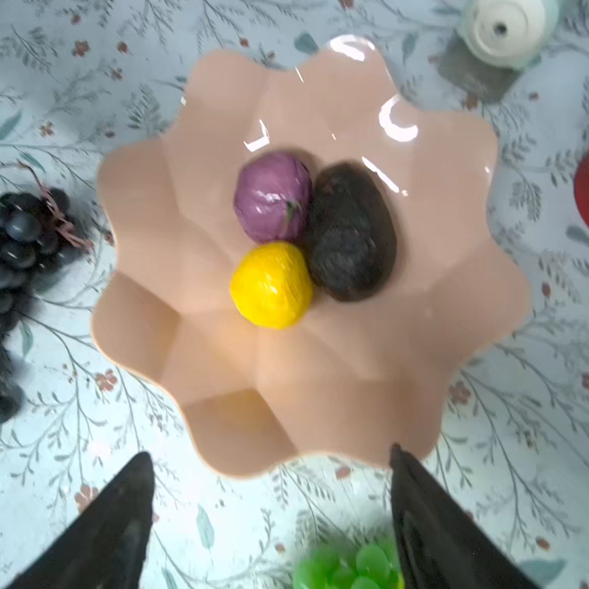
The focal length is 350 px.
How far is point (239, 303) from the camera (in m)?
0.22
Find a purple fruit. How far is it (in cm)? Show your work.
Location: (274, 177)
Opposite edges: (235, 191), (308, 202)
Span in pixels = sqrt((308 - 235)^2 + (202 - 191)^2) = 74 px
True span ≈ 4.7 cm
Distance from the camera = focal length * true span / span in pixels = 350 * 4.7 / 74 = 22.2 cm
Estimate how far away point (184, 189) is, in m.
0.25
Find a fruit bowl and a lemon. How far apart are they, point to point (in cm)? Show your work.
Fruit bowl: at (335, 384), depth ≈ 21.8 cm
Lemon: at (270, 279), depth ≈ 20.5 cm
Gap across the image ≈ 7.4 cm
Depth gap = 21.8 - 20.5 = 1.3 cm
Total distance = sqrt(gap across the image^2 + depth gap^2) = sqrt(7.4^2 + 1.3^2) = 7.5 cm
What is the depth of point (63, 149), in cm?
29.5
